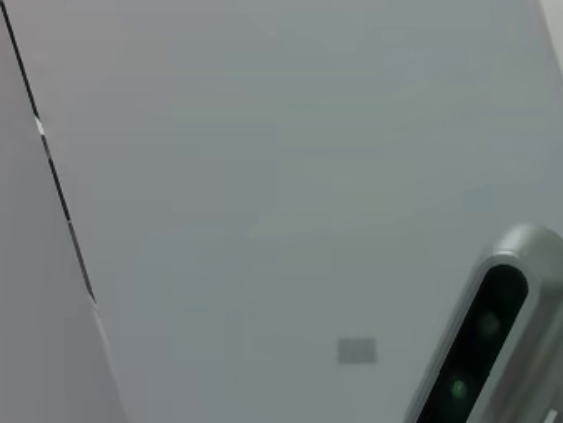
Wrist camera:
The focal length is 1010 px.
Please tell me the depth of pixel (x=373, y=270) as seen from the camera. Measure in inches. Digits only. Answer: 30.8
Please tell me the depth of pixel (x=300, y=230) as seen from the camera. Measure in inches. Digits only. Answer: 31.2
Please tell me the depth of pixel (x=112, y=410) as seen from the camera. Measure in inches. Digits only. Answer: 32.0
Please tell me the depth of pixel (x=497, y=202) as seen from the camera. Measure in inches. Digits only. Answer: 29.9
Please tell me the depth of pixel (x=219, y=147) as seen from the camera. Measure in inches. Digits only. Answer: 31.6
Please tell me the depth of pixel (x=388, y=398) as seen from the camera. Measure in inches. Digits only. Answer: 30.9
